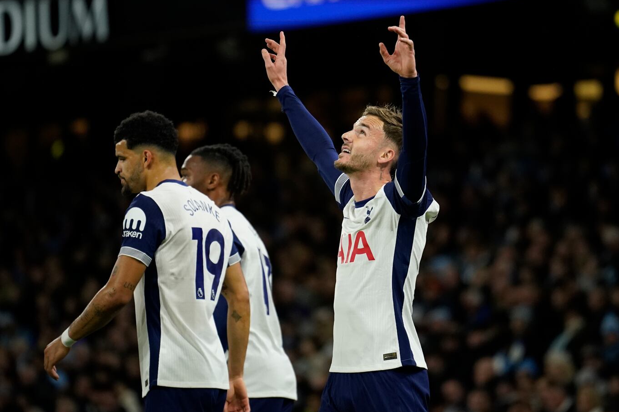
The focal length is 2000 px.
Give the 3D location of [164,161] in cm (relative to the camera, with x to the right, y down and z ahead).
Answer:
(-83, -26, 1145)

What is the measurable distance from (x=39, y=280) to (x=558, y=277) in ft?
51.8

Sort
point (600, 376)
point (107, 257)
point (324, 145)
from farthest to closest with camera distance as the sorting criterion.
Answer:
point (107, 257) → point (600, 376) → point (324, 145)

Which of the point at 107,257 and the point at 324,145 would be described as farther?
the point at 107,257

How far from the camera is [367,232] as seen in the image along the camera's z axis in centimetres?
1045

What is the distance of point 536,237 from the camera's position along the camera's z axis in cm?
2610

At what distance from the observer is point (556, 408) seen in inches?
805

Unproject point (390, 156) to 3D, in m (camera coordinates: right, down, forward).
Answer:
(0.44, -0.27, 10.83)

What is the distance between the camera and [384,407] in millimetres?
9862

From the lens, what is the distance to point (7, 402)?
3018cm

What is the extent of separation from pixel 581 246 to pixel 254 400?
12571mm

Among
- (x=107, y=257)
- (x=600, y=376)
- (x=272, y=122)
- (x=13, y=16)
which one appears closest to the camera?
(x=600, y=376)

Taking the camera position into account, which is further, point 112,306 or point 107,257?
point 107,257

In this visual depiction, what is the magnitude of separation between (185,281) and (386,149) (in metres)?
1.31

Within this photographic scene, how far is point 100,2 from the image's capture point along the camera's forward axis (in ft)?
100

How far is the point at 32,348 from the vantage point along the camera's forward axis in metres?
34.5

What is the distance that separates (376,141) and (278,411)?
2.99 meters

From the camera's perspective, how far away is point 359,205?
1077 cm

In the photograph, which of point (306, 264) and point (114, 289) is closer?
point (114, 289)

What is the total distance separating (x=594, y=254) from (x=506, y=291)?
1.32 m

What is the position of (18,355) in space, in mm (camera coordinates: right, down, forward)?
(-4775, 2462, 32914)

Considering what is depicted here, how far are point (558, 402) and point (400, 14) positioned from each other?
816 cm

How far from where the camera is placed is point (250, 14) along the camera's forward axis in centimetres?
2831
